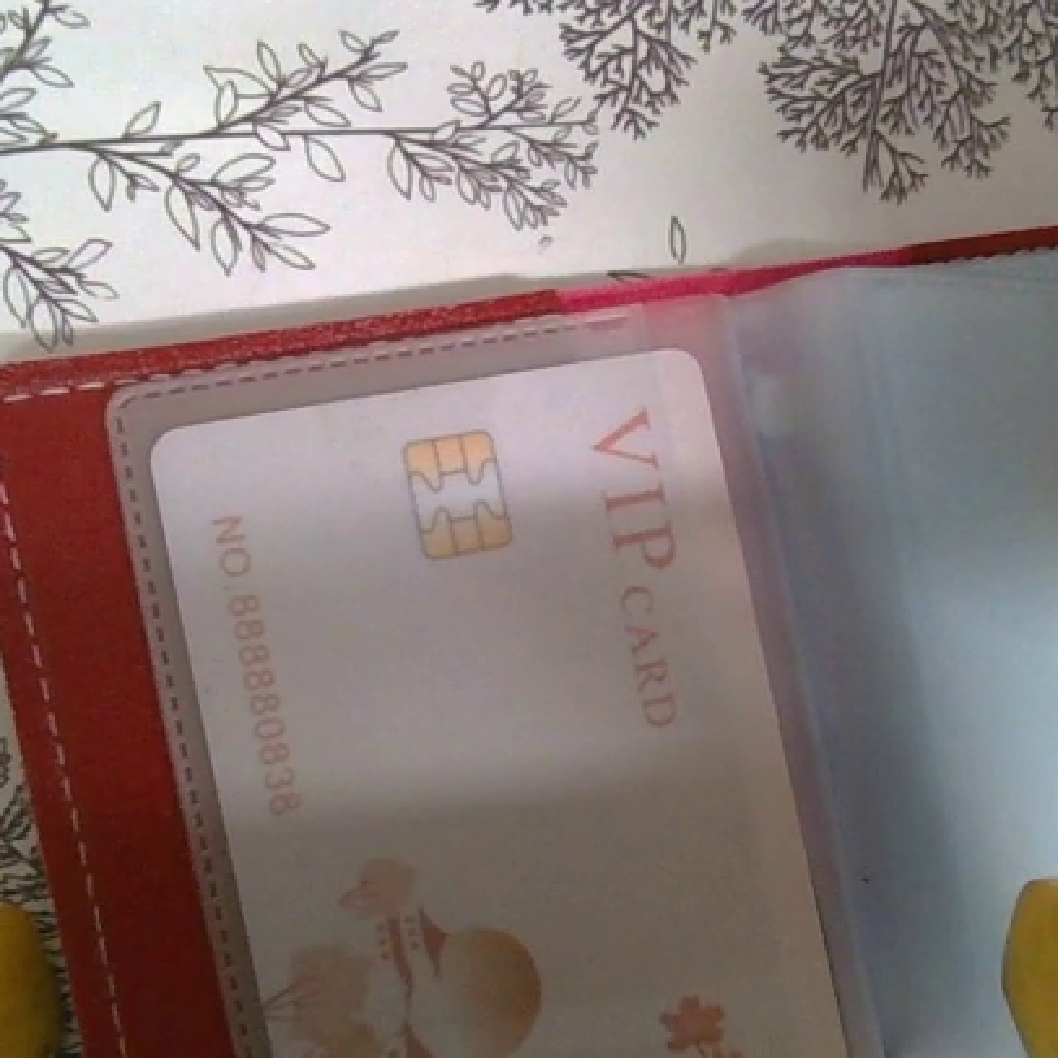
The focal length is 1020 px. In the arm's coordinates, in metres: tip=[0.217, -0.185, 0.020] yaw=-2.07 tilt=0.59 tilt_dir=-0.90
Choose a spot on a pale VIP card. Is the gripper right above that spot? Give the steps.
Pale VIP card: pixel (492, 794)
Where the gripper would land: (518, 929)
Error right in the picture ≈ -0.003 m
Error up in the picture ≈ 0.013 m
Picture right, in the arm's axes = (cos(yaw), sin(yaw)) = (cos(-2.07), sin(-2.07)) = (-0.479, -0.878)
Picture up, in the arm's axes = (-sin(yaw), cos(yaw)) = (0.878, -0.479)
Move = error right × picture right + error up × picture up = -0.003 × (-0.479, -0.878) + 0.013 × (0.878, -0.479) = (0.013, -0.004) m
Target = tip + move = (0.217, -0.185) + (0.013, -0.004) = (0.230, -0.189) m
Length of the move = √(0.013² + (-0.004)²) = 0.014 m
Lined up (within 0.02 m)? 0.014 < 0.02, so yes
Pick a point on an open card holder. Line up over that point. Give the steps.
Open card holder: pixel (50, 716)
Where the gripper would land: (518, 929)
Error right in the picture ≈ -0.042 m
Error up in the picture ≈ 0.020 m
Picture right, in the arm's axes = (cos(yaw), sin(yaw)) = (cos(-2.07), sin(-2.07)) = (-0.479, -0.878)
Picture up, in the arm's axes = (-sin(yaw), cos(yaw)) = (0.878, -0.479)
Move = error right × picture right + error up × picture up = -0.042 × (-0.479, -0.878) + 0.020 × (0.878, -0.479) = (0.038, 0.027) m
Target = tip + move = (0.217, -0.185) + (0.038, 0.027) = (0.255, -0.158) m
Length of the move = √(0.038² + 0.027²) = 0.047 m
Already lined up (within 0.02 m)? 0.047 ≥ 0.02, so no
